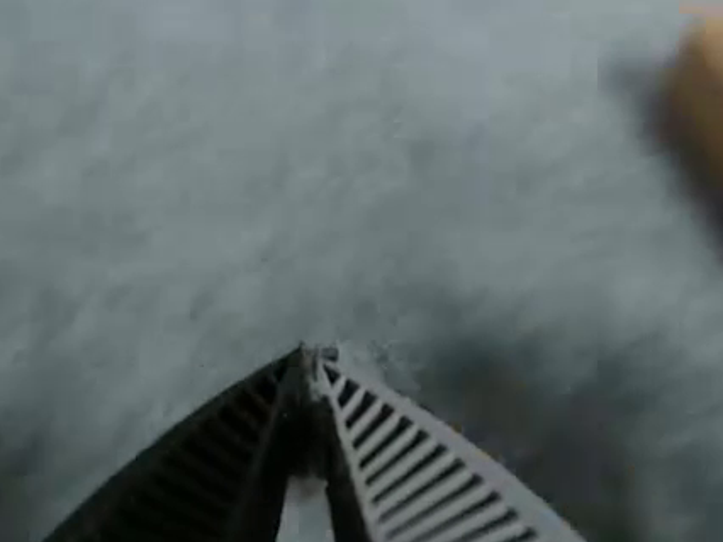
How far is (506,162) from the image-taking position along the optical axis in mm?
288

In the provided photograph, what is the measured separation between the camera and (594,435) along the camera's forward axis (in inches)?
8.49

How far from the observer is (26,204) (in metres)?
0.237

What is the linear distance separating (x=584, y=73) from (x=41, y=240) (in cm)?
23.5

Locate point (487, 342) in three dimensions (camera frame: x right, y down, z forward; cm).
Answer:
(3.8, 2.1, 23.1)

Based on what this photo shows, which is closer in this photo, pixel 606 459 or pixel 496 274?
pixel 606 459

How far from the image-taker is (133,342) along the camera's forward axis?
0.691 feet

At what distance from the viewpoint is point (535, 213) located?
0.272m

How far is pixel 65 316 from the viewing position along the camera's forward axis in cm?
21.3

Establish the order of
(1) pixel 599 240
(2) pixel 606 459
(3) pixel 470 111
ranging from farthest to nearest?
(3) pixel 470 111, (1) pixel 599 240, (2) pixel 606 459

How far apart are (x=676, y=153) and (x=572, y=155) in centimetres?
4.6

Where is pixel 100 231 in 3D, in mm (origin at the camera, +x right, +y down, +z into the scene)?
(-80, -12, 234)

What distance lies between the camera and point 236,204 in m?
0.251

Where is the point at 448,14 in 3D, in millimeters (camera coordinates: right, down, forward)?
(40, -118, 351)

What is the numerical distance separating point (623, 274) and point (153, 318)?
154mm

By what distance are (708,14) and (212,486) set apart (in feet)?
1.266

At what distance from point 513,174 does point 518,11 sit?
0.395ft

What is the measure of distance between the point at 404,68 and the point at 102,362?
179mm

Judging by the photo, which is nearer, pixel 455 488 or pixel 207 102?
pixel 455 488

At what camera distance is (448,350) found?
22.7cm

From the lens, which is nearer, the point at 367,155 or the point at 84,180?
the point at 84,180

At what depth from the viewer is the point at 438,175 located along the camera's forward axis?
27.7cm

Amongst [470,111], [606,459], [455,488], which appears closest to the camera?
[455,488]
